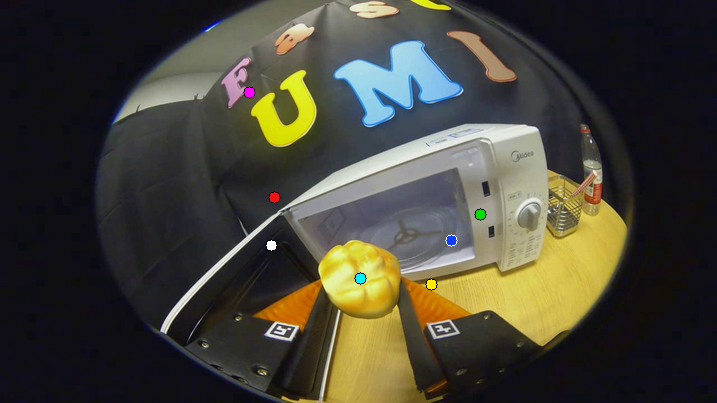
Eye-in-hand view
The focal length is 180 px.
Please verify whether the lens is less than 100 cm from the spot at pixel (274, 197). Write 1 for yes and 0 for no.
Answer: 1
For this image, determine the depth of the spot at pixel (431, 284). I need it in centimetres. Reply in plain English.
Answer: Close to 29.4 cm.
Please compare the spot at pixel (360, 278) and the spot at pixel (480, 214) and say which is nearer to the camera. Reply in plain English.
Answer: Going with the spot at pixel (360, 278).
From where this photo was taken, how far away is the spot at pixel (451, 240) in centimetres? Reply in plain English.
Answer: Roughly 33.8 cm from the viewpoint.
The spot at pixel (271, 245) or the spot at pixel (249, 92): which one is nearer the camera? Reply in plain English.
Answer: It looks like the spot at pixel (271, 245) is nearer.
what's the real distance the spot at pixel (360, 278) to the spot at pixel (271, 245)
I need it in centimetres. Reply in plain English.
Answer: 17.7 cm
